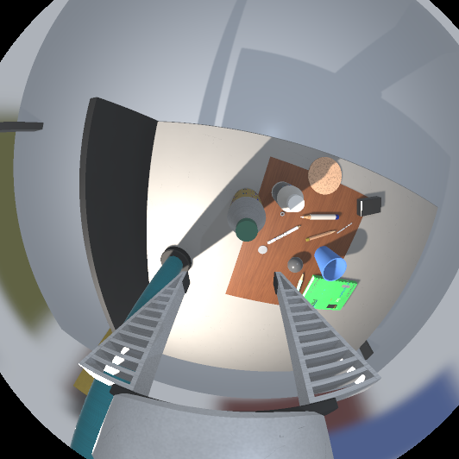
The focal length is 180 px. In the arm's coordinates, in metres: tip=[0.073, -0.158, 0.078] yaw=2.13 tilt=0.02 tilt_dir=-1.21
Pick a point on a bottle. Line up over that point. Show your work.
Bottle: at (246, 210)
Spot straight below the gripper: (236, 231)
Offset right in the image: about 0.012 m
Offset up in the image: about 0.019 m
Image right, in the arm's axes = (cos(yaw), sin(yaw)) = (cos(2.13), sin(2.13)) = (-0.531, 0.848)
Image up, in the arm's axes = (-sin(yaw), cos(yaw)) = (-0.848, -0.531)
Move = offset right * image right + offset up * image up = 0.012 * (-0.531, 0.848) + 0.019 * (-0.848, -0.531) = (-0.022, 0.000) m
New position = tip + move = (0.073, -0.158) + (-0.022, 0.000) = (0.051, -0.158) m
Length of the move = sqrt((-0.022)^2 + 0.000^2) = 0.022 m
Lined up already (within 0.02 m)? 0.022 >= 0.02, so no
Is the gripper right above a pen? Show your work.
Pen: at (283, 235)
Spot straight below the gripper: (236, 231)
Offset right in the image: about 0.107 m
Offset up in the image: about -0.087 m
Image right, in the arm's axes = (cos(yaw), sin(yaw)) = (cos(2.13), sin(2.13)) = (-0.531, 0.848)
Image up, in the arm's axes = (-sin(yaw), cos(yaw)) = (-0.848, -0.531)
Move = offset right * image right + offset up * image up = 0.107 * (-0.531, 0.848) + (-0.087) * (-0.848, -0.531) = (0.017, 0.137) m
New position = tip + move = (0.073, -0.158) + (0.017, 0.137) = (0.090, -0.021) m
Length of the move = sqrt(0.017^2 + 0.137^2) = 0.138 m
Lined up (within 0.02 m)? 0.138 >= 0.02, so no
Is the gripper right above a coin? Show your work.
Coin: at (262, 249)
Spot straight below the gripper: (236, 231)
Offset right in the image: about 0.056 m
Offset up in the image: about -0.132 m
Image right, in the arm's axes = (cos(yaw), sin(yaw)) = (cos(2.13), sin(2.13)) = (-0.531, 0.848)
Image up, in the arm's axes = (-sin(yaw), cos(yaw)) = (-0.848, -0.531)
Move = offset right * image right + offset up * image up = 0.056 * (-0.531, 0.848) + (-0.132) * (-0.848, -0.531) = (0.082, 0.118) m
New position = tip + move = (0.073, -0.158) + (0.082, 0.118) = (0.155, -0.040) m
Length of the move = sqrt(0.082^2 + 0.118^2) = 0.144 m
Lined up (within 0.02 m)? 0.144 >= 0.02, so no
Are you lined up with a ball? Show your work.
Ball: at (295, 264)
Spot straight below the gripper: (236, 231)
Offset right in the image: about 0.139 m
Offset up in the image: about -0.158 m
Image right, in the arm's axes = (cos(yaw), sin(yaw)) = (cos(2.13), sin(2.13)) = (-0.531, 0.848)
Image up, in the arm's axes = (-sin(yaw), cos(yaw)) = (-0.848, -0.531)
Move = offset right * image right + offset up * image up = 0.139 * (-0.531, 0.848) + (-0.158) * (-0.848, -0.531) = (0.060, 0.202) m
New position = tip + move = (0.073, -0.158) + (0.060, 0.202) = (0.133, 0.044) m
Length of the move = sqrt(0.060^2 + 0.202^2) = 0.211 m
Lined up (within 0.02 m)? 0.211 >= 0.02, so no
